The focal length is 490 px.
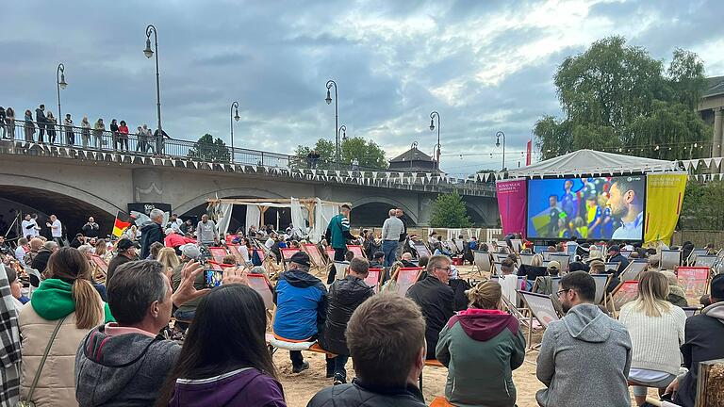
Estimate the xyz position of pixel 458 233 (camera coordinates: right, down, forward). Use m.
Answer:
(4.69, 1.44, 23.70)

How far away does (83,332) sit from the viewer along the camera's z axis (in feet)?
7.27

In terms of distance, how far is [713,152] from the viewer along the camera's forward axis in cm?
3312

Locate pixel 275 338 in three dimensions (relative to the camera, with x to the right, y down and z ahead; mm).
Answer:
(-837, 1313, 4734)

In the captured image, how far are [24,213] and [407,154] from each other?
57.4 m

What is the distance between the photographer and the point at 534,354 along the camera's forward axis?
593 centimetres

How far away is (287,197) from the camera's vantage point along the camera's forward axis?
29891mm

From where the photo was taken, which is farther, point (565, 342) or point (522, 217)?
point (522, 217)

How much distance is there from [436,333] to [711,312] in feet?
6.36

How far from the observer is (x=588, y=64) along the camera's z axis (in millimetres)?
26984

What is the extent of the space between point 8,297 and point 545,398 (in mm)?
2683

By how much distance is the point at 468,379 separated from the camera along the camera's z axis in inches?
113

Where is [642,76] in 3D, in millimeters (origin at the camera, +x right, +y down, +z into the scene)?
(14980, -6772, 26062)

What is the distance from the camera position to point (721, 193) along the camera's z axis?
20.7 metres

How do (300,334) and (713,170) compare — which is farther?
(713,170)

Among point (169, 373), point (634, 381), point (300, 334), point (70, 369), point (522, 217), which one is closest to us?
point (169, 373)

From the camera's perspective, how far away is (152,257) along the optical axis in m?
6.02

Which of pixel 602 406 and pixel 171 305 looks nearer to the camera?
pixel 171 305

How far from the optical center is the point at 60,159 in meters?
19.6

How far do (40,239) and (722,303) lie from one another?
944 centimetres

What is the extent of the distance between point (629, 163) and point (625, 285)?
1230 centimetres

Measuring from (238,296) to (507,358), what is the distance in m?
1.94

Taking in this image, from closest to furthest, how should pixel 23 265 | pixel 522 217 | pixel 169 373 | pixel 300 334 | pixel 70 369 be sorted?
pixel 169 373, pixel 70 369, pixel 300 334, pixel 23 265, pixel 522 217
